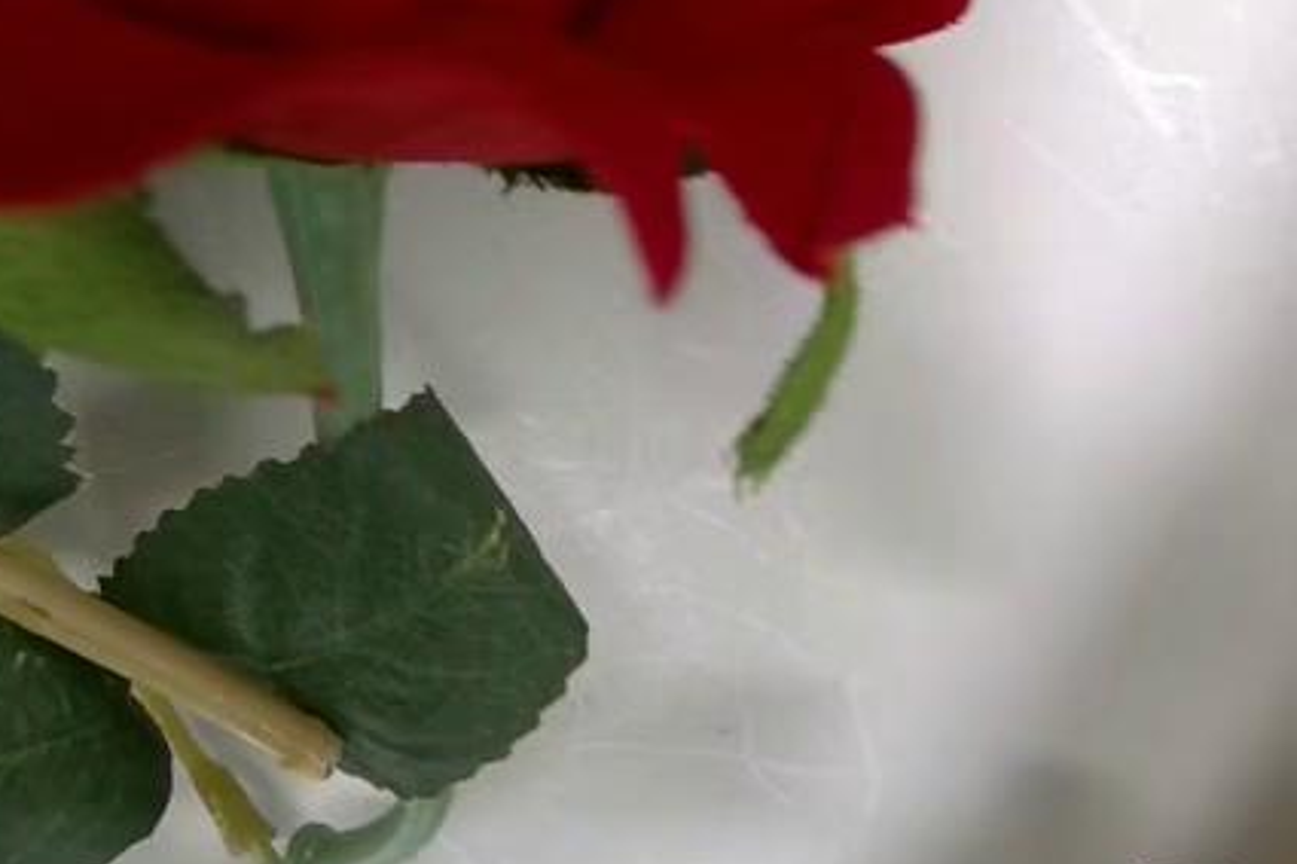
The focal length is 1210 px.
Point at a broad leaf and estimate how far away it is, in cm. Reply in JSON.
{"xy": [395, 581], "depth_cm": 9.0}
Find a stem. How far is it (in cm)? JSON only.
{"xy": [32, 596], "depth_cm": 8.5}
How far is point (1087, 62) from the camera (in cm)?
9.6
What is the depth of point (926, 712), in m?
0.120
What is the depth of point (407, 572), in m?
0.090
